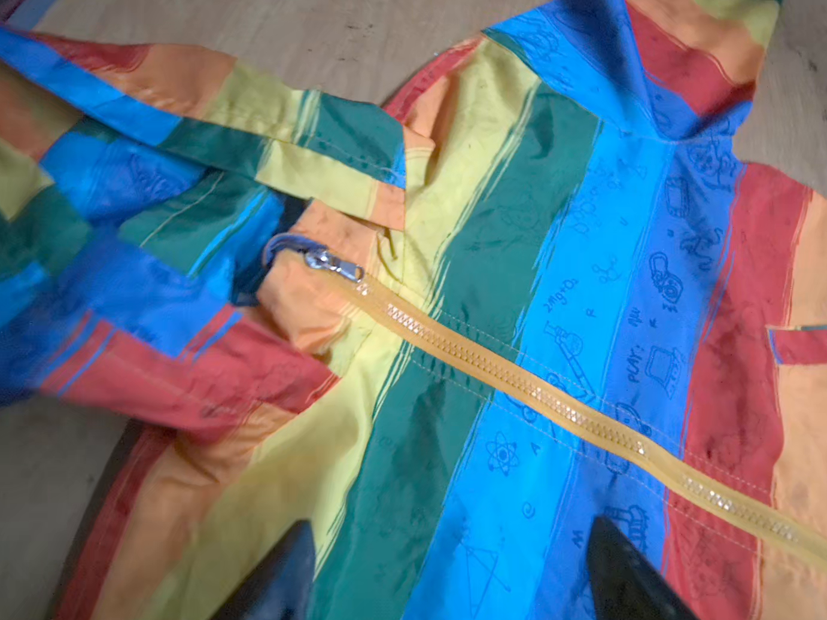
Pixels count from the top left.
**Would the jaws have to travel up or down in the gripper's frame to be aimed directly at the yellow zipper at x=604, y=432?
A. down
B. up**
A

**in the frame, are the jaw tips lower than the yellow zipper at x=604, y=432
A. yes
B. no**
A

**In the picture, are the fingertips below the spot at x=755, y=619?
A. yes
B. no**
B

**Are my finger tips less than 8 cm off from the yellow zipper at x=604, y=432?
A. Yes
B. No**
B

